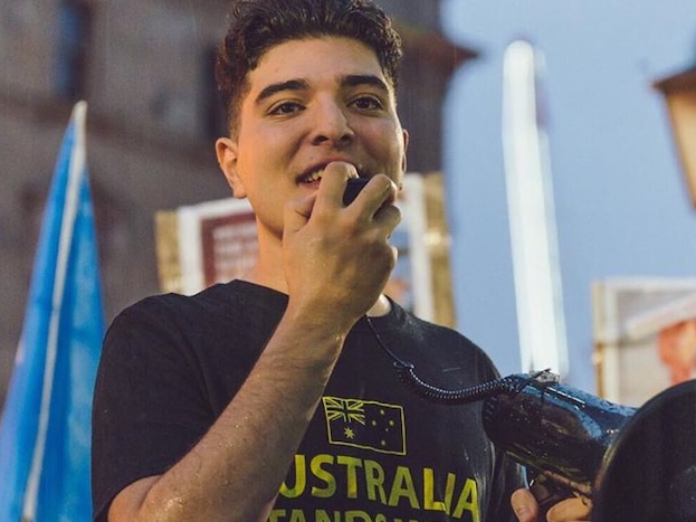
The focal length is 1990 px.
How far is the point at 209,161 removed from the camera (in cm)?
2336

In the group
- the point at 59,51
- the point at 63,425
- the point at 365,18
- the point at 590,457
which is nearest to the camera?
the point at 590,457

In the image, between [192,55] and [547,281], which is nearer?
[547,281]

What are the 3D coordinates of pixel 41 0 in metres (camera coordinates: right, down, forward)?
(-3.25, -2.77, 21.20)

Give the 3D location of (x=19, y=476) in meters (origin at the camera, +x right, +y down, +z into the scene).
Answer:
(-0.94, 0.62, 5.72)

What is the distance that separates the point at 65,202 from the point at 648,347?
195 cm

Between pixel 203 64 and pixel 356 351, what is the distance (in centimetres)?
2096

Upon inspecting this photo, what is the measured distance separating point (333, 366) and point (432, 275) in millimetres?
4649

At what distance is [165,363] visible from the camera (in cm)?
245

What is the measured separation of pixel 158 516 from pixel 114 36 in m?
20.2

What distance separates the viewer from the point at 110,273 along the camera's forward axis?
71.2 feet

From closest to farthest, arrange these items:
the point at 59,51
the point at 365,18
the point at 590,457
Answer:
1. the point at 590,457
2. the point at 365,18
3. the point at 59,51

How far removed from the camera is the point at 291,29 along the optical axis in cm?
271

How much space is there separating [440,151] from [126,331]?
21020 mm

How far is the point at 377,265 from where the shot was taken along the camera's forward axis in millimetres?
2273

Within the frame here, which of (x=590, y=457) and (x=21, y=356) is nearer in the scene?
(x=590, y=457)

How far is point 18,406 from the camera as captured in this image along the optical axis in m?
5.92

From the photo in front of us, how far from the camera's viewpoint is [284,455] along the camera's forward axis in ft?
7.31

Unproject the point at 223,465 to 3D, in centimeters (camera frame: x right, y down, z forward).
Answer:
(-14, 23, 220)

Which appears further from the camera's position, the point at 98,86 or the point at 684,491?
the point at 98,86

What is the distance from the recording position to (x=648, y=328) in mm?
6041

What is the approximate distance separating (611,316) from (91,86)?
16445 mm

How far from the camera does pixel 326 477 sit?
8.02 ft
